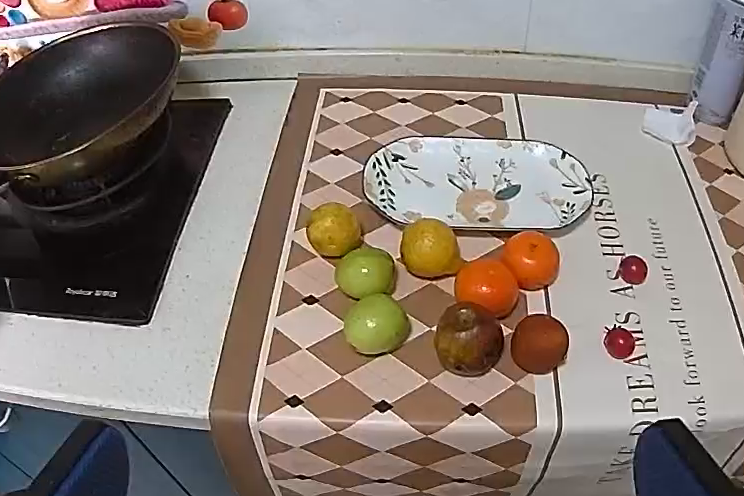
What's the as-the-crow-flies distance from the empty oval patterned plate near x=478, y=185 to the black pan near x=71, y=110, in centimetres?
57.6

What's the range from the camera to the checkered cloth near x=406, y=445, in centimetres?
56.4

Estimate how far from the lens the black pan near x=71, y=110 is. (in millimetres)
784

